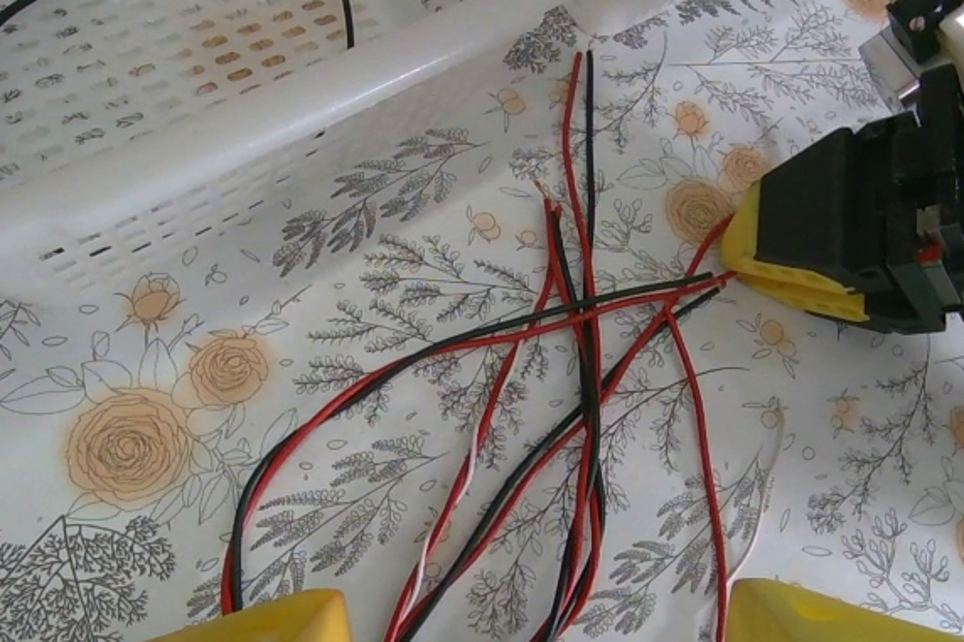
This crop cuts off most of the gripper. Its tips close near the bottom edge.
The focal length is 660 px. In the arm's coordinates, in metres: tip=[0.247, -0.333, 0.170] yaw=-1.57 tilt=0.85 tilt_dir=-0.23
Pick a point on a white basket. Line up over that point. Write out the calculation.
White basket: at (144, 56)
Going straight down, the gripper lands at: (431, 627)
Offset right in the picture ≈ -0.128 m
Offset up in the picture ≈ 0.220 m
Picture right, in the arm's axes = (cos(yaw), sin(yaw)) = (cos(-1.57), sin(-1.57)) = (0.001, -1.000)
Picture up, in the arm's axes = (-sin(yaw), cos(yaw)) = (1.000, 0.001)
Move = offset right * picture right + offset up * picture up = -0.128 * (0.001, -1.000) + 0.220 * (1.000, 0.001) = (0.220, 0.128) m
Goal = tip + move = (0.247, -0.333) + (0.220, 0.128) = (0.467, -0.205) m
Length of the move = sqrt(0.220^2 + 0.128^2) = 0.255 m
Lined up before the move (within 0.02 m)? 0.255 >= 0.02, so no
